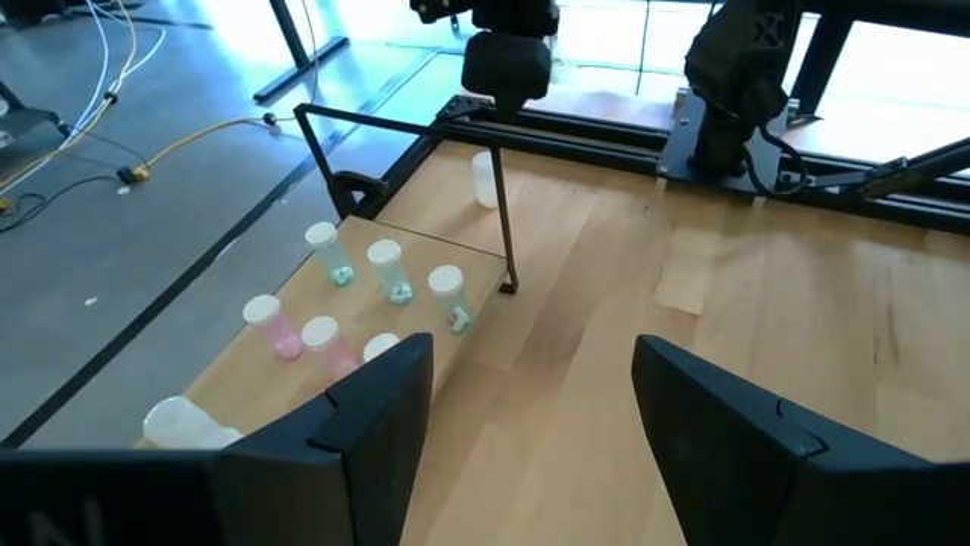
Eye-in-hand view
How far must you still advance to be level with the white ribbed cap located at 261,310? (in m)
0.253 m along the approach axis.
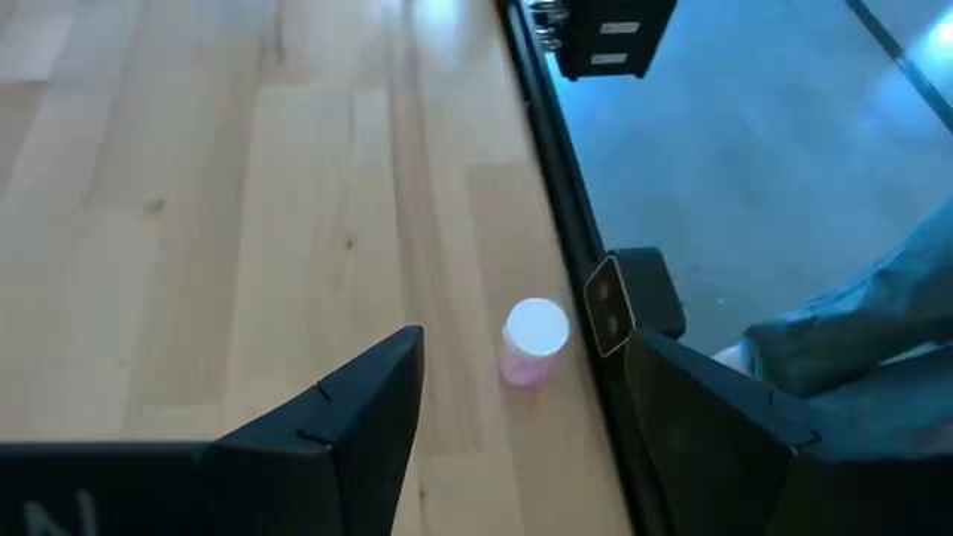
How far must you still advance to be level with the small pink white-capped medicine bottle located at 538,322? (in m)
0.095 m along the approach axis.
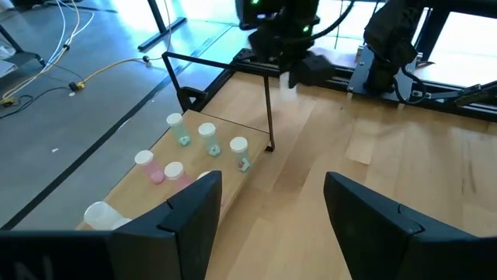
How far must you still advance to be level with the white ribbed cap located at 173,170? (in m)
0.225 m along the approach axis.
